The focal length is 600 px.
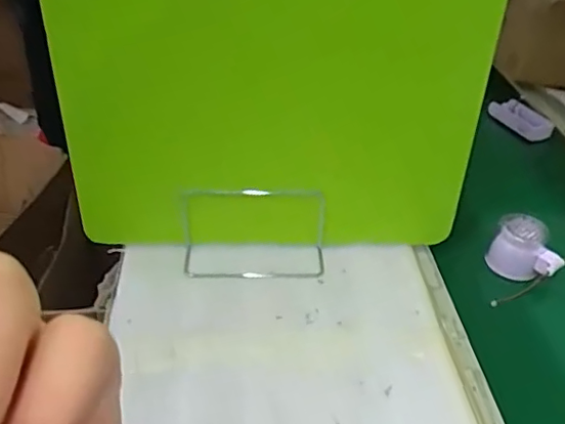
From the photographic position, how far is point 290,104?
1.905 ft

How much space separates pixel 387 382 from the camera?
1.715 ft

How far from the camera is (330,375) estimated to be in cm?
52.3

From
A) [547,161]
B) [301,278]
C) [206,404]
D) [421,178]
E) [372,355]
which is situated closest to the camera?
[206,404]

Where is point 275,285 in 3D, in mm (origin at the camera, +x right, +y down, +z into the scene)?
(-7, 76, 626)

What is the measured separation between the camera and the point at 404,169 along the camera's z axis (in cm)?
70.6

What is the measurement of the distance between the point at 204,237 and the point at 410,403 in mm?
291

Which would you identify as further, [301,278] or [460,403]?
[301,278]

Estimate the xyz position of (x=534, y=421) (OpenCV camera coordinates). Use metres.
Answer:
(0.428, 0.355, 1.021)

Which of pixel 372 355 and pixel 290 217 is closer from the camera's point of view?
pixel 372 355

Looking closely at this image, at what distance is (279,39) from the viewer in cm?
48.8

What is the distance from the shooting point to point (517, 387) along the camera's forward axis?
101.2cm

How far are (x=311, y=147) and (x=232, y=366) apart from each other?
0.255 m

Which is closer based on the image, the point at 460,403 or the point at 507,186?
the point at 460,403

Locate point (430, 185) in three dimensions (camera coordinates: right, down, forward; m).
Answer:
(0.180, -0.032, 0.731)

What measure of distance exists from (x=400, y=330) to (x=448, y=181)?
0.786ft

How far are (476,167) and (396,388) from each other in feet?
2.039

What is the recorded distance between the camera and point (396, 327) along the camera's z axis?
57.4cm

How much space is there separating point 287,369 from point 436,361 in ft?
0.455

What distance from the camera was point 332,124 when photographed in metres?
0.627

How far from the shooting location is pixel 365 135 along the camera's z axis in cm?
65.3

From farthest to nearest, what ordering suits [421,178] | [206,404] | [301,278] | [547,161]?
[547,161]
[421,178]
[301,278]
[206,404]

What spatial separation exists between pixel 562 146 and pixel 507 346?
1.117 ft
